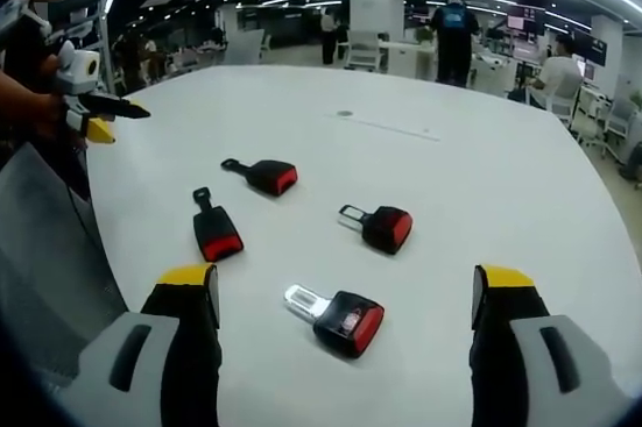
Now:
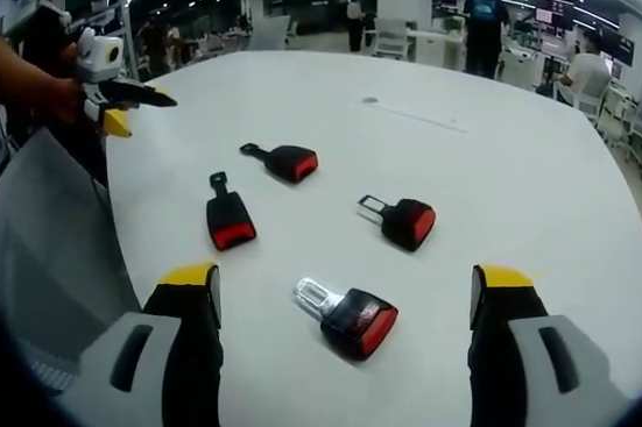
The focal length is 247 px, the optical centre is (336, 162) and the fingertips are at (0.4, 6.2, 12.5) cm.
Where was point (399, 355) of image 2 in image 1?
[389, 352]
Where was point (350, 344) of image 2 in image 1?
[342, 343]
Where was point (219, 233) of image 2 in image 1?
[208, 246]
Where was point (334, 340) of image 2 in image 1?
[327, 340]
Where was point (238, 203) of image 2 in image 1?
[224, 216]
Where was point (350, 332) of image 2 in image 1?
[341, 331]
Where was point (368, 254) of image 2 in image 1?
[350, 259]
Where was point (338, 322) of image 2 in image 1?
[330, 323]
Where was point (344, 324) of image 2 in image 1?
[336, 324]
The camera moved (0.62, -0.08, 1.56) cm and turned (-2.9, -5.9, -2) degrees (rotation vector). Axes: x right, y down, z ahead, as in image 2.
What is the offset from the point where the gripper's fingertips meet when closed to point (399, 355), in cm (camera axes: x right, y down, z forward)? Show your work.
Same point in image 1: (389, 352)
Lens distortion: too large to triangulate
Depth ≈ 14.8 cm
Right of the camera ≈ 5.0 cm
Down from the camera ≈ 15.6 cm
Offset = (right, down, depth) - fingertips = (5.0, 15.6, 14.8) - (0.4, 6.2, 12.5) = (4.6, 9.4, 2.3) cm
If I closed now, would that point be between the fingertips? no
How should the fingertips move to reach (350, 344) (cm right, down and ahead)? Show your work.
Same point in image 1: (342, 343)
Lens distortion: large, but it mostly cancels out here
Without the rotation = (342, 343) rotated by (2.9, 5.9, 2) degrees = (361, 326)
Disparity in y = 326 - 344 = -18 px
Pixels from centre = 326 - 162 = 164 px
Depth = (focal length · move down - pixels from centre · move ahead) / disparity = (247 · (-0.08) - 164 · 1.56) / (-18) = (-19.76 - 255.84) / (-18) = -275.6 / (-18) = 15.3 cm
Right of the camera ≈ 1.0 cm
Down from the camera ≈ 14.3 cm
Offset = (right, down, depth) - fingertips = (1.0, 14.3, 15.3) - (0.4, 6.2, 12.5) = (0.6, 8.1, 2.8) cm
If I closed now, would that point be between the fingertips? no
